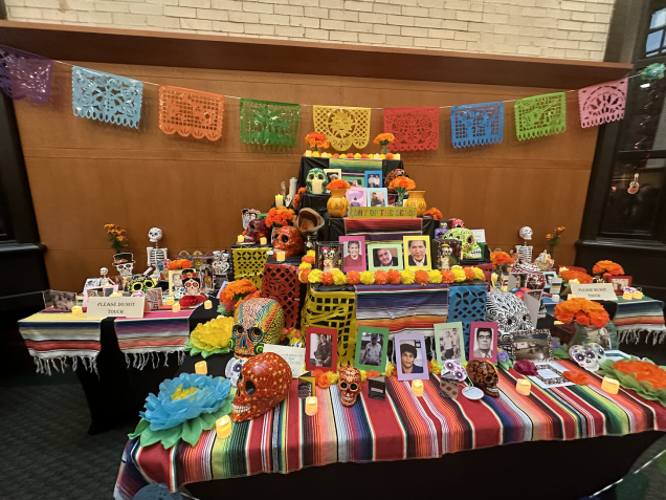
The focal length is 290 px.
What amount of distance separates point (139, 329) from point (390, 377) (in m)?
1.96

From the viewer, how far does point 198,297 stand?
9.04 ft

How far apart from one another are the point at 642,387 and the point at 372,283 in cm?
166

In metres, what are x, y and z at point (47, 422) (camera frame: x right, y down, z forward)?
(-2.48, 1.50, 2.51)

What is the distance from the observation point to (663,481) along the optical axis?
201 cm

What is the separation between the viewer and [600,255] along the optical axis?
3854 mm

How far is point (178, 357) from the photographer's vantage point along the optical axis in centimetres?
242

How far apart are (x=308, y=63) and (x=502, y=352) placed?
134 inches

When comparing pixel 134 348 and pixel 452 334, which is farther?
pixel 134 348

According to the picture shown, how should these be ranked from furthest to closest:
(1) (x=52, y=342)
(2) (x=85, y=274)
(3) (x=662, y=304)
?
(2) (x=85, y=274)
(3) (x=662, y=304)
(1) (x=52, y=342)

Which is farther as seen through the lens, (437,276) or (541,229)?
(541,229)

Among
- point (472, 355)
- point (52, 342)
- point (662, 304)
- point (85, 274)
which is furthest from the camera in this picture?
point (85, 274)

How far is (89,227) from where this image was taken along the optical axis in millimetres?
3412

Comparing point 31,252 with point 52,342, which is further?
point 31,252

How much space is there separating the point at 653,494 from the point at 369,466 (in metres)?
2.11

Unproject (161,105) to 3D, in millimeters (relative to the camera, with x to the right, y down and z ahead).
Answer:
(-1797, -1517, 3027)

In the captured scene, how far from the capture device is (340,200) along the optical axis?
7.07 ft

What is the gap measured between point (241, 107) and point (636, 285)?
17.6ft

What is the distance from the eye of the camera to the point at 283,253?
2.36 metres

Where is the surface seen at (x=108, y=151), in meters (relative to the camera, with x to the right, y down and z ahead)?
(-2.53, -1.11, 3.25)

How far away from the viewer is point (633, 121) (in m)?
3.51

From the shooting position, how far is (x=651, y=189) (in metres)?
3.55

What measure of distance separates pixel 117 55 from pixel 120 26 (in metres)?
0.34
